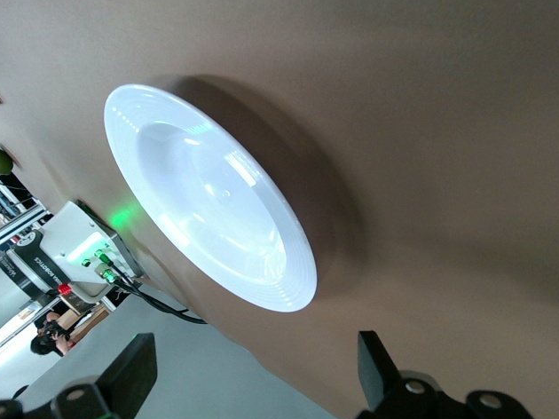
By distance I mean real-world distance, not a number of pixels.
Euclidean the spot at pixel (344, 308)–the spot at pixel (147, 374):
20 centimetres
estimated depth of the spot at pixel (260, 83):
20 centimetres
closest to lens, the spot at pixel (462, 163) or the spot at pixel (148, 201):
The spot at pixel (462, 163)
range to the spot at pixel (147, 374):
14 centimetres
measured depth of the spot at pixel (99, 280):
77 centimetres
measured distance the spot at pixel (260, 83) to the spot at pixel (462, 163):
12 centimetres
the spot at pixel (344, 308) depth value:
30 centimetres
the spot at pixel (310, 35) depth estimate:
16 centimetres
